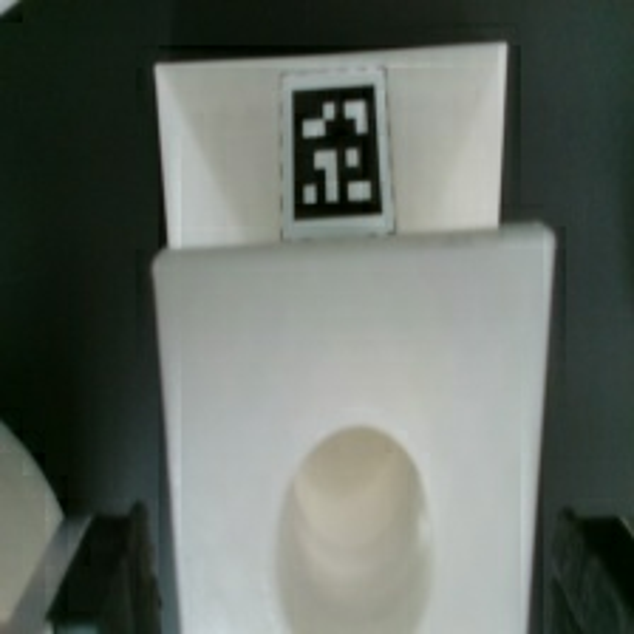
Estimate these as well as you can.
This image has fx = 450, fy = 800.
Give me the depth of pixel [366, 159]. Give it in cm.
about 10.6 cm
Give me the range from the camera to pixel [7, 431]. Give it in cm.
about 13.0 cm
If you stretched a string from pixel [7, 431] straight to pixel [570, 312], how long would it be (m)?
about 0.166 m
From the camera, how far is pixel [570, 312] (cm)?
about 13.2 cm
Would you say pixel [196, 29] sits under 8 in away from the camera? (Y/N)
Y
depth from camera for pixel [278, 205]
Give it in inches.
about 4.4 in
